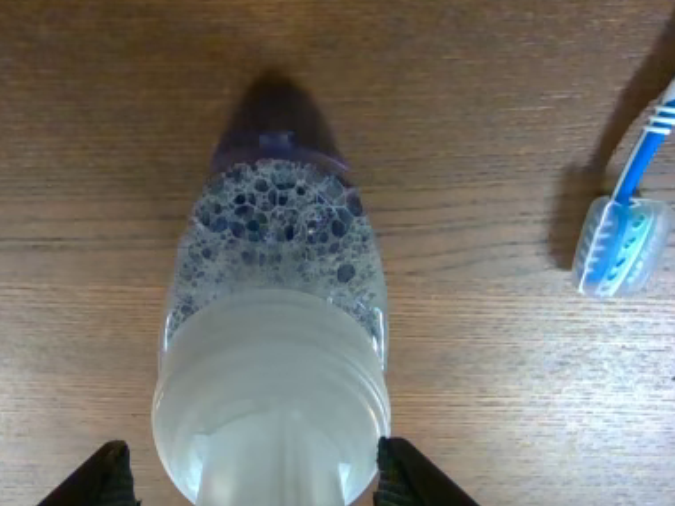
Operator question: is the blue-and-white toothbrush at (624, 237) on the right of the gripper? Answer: Yes.
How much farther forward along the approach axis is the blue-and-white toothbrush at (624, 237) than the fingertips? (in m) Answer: 0.109 meters forward.
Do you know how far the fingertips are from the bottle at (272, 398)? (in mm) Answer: I'd put it at 13 millimeters.
